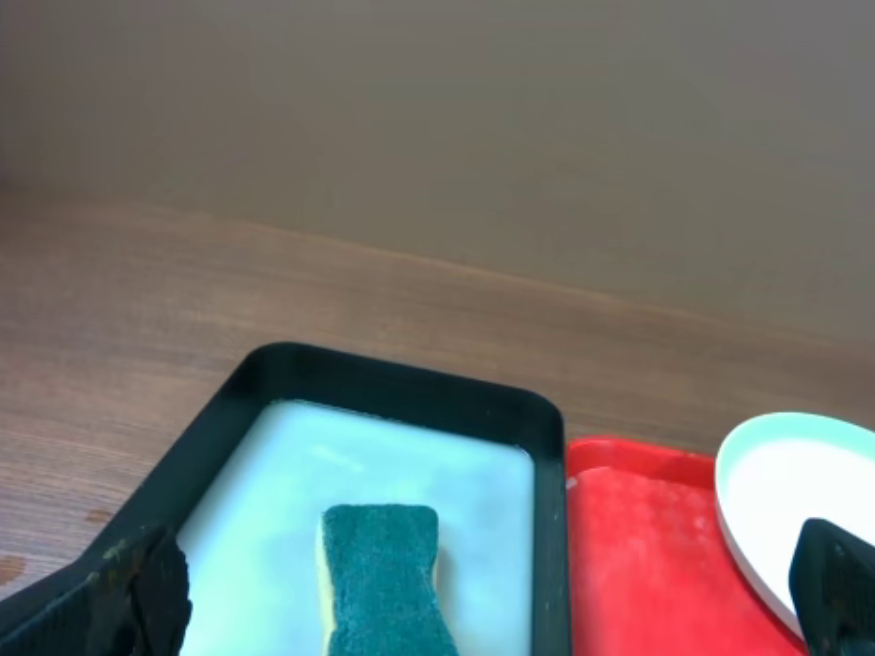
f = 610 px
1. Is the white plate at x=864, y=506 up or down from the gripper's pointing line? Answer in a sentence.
Go down.
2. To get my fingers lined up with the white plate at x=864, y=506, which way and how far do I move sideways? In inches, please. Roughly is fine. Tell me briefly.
Should be 9 inches to the right.
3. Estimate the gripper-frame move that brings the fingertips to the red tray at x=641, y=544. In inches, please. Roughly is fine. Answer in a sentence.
The gripper should go 3 inches to the right, 7 inches down and 7 inches forward.
